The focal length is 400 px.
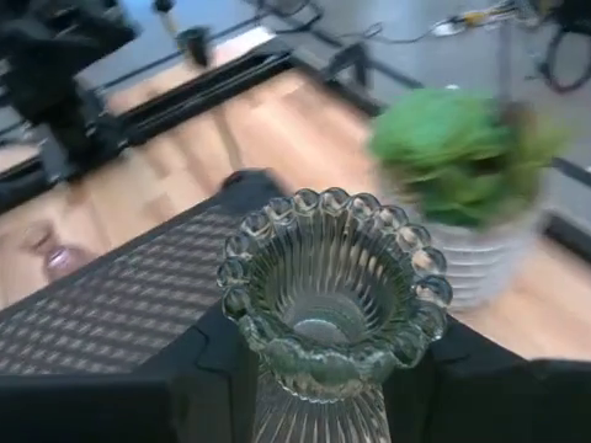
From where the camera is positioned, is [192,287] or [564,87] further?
[564,87]

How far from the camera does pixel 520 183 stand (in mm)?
291

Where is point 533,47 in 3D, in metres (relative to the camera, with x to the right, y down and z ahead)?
(1.203, -0.882, 2.084)

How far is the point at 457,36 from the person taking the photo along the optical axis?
225.8 cm

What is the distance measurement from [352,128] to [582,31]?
212.8 centimetres

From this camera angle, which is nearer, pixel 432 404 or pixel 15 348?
pixel 432 404

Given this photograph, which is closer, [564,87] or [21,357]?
[21,357]

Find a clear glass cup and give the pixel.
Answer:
(331, 295)

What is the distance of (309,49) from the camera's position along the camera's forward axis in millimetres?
2396

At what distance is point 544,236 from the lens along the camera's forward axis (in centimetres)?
41.9

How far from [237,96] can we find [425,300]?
63.3 centimetres

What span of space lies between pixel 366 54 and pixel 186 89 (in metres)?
0.299

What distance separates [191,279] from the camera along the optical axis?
27.4 cm

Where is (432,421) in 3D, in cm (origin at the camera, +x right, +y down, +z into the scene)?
(2.2, 3.2, 6.4)

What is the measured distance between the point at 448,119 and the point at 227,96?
0.430 metres

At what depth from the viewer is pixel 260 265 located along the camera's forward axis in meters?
0.091

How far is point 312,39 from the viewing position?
2.470 meters

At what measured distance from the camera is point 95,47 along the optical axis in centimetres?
35.1
